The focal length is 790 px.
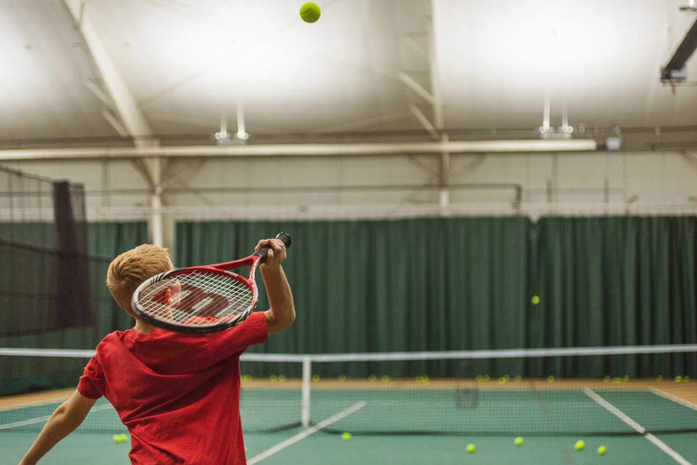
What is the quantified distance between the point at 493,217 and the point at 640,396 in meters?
4.99

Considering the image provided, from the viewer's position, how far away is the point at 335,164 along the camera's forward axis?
16.7 meters

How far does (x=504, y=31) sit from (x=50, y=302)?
7973 mm

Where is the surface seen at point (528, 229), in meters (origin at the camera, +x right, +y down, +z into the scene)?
(3.63, -0.06, 15.79)

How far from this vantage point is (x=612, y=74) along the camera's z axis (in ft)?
44.3

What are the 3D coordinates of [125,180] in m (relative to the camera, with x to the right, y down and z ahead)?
(-4.70, -1.10, 16.67)

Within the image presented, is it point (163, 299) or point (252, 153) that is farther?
point (252, 153)

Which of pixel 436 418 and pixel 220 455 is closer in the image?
pixel 220 455

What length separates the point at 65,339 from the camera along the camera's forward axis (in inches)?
555

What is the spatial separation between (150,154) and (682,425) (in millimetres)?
10464

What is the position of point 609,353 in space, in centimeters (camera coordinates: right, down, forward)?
(527, 244, 1578)

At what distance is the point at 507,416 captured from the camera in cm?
972

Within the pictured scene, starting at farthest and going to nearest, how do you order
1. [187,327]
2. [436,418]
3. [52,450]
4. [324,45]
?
[324,45] > [436,418] > [52,450] > [187,327]

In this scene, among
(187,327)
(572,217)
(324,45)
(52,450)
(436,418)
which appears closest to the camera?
(187,327)

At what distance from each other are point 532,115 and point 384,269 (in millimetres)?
4275

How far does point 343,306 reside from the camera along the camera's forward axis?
16.2 m

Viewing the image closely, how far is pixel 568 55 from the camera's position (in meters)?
12.9

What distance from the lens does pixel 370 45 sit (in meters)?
13.1

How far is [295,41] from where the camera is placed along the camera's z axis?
512 inches

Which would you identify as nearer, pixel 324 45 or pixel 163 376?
pixel 163 376

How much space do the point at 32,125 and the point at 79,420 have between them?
4613 mm

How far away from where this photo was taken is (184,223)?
55.2 ft

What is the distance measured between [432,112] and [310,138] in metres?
2.49
